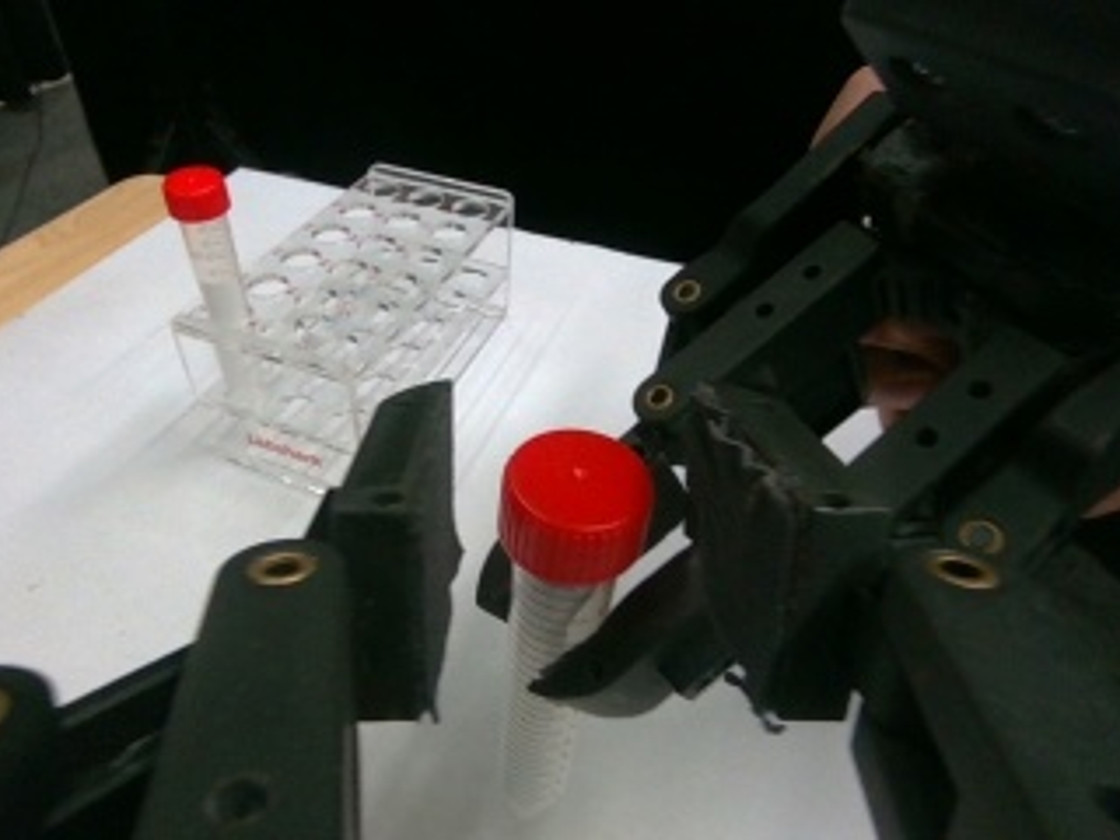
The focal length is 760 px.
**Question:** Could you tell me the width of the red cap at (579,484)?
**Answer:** About 0.8 inches across.

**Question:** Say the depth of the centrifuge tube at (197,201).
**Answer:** About 10.0 inches.

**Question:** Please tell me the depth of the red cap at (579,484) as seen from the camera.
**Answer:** 3.9 inches or so.

